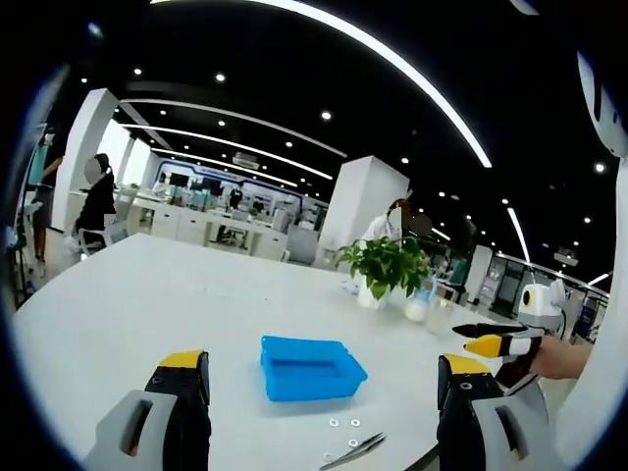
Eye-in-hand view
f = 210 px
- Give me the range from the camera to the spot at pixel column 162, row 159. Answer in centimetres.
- approx. 392.3 cm
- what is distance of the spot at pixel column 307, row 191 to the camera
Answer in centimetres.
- approx. 508.8 cm
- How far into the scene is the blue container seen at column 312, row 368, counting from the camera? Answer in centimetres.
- approx. 36.8 cm
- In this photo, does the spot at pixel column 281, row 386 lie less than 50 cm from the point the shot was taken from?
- yes
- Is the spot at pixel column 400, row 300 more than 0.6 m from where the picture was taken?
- yes
